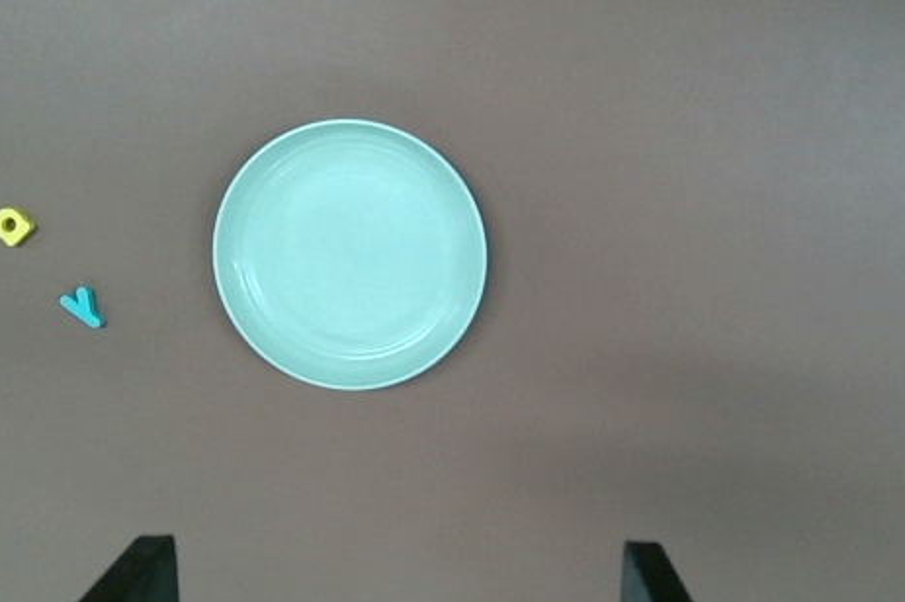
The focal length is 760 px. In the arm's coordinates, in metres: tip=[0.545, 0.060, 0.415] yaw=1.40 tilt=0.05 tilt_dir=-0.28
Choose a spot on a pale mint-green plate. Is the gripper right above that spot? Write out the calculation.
Pale mint-green plate: pixel (348, 239)
Where the gripper would land: (439, 272)
Error right in the picture ≈ -0.067 m
Error up in the picture ≈ 0.025 m
Picture right, in the arm's axes = (cos(yaw), sin(yaw)) = (cos(1.40), sin(1.40)) = (0.170, 0.985)
Picture up, in the arm's axes = (-sin(yaw), cos(yaw)) = (-0.985, 0.170)
Move = error right × picture right + error up × picture up = -0.067 × (0.170, 0.985) + 0.025 × (-0.985, 0.170) = (-0.036, -0.062) m
Target = tip + move = (0.545, 0.060) + (-0.036, -0.062) = (0.509, -0.002) m
Distance to move = √((-0.036)² + (-0.062)²) = 0.072 m
Lined up (within 0.02 m)? 0.072 ≥ 0.02, so no
